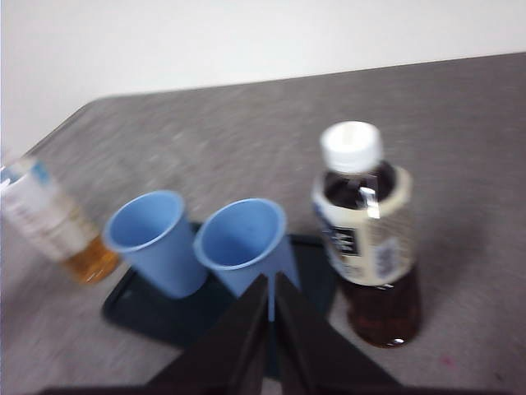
The side of the gripper that the dark tea bottle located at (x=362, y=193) is on is the right.
From the fingertips, the distance to the blue cup located at (x=149, y=230) comes to 331 mm.
